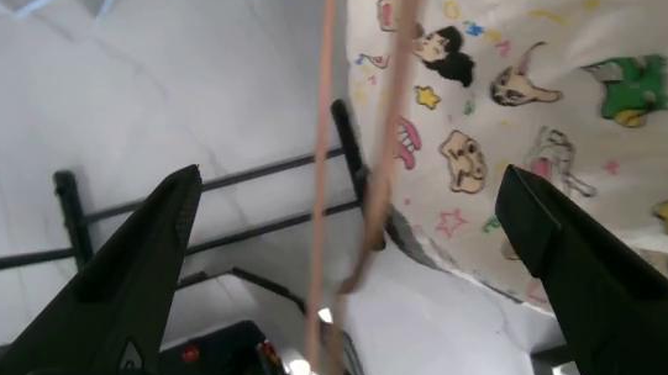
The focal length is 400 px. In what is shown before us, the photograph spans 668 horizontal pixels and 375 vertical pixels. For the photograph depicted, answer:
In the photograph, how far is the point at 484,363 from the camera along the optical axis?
1.07 metres

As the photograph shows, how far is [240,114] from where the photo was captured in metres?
1.05

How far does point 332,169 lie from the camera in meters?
1.07

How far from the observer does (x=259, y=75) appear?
1.06 metres

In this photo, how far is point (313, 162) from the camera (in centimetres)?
106.5

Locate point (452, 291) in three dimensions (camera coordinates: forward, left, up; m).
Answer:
(1.067, -0.312, -0.277)

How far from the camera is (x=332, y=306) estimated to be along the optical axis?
105.5cm

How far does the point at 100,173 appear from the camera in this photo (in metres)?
1.00

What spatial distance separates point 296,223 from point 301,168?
14.7 centimetres

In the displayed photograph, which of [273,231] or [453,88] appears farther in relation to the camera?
[273,231]

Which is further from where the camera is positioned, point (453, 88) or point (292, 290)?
point (292, 290)

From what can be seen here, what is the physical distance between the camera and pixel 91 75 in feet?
3.31

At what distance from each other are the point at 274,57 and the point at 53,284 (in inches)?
32.03

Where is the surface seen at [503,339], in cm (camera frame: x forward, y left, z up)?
(108.0, -45.3, -41.0)

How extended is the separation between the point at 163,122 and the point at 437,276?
2.710 feet

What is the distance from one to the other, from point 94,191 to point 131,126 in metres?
0.19

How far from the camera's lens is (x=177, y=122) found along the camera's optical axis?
1.03 meters

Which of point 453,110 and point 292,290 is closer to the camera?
point 453,110

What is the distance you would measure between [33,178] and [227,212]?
500mm

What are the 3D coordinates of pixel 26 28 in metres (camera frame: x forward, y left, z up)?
(0.993, 0.798, 0.412)

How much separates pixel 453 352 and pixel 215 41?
1.04m
